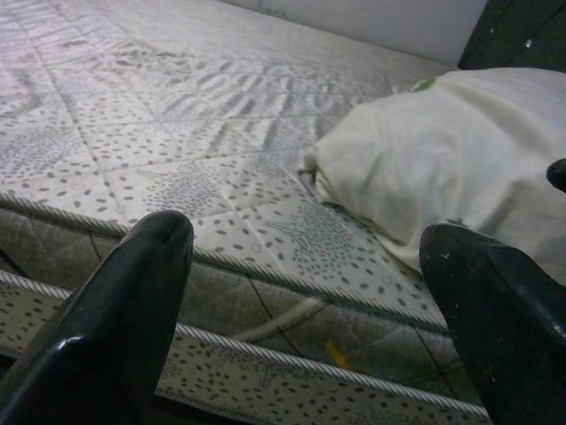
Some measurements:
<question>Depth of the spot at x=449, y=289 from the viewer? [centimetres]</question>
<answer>approx. 8.6 cm</answer>
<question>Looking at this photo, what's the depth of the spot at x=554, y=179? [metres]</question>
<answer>approx. 0.248 m</answer>
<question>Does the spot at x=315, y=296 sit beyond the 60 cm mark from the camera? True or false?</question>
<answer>false</answer>
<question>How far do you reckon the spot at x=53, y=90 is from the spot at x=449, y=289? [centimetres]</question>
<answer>approx. 55.8 cm</answer>
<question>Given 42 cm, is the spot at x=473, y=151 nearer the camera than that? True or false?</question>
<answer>true</answer>
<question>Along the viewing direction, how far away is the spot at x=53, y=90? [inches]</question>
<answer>approx. 18.9 in</answer>
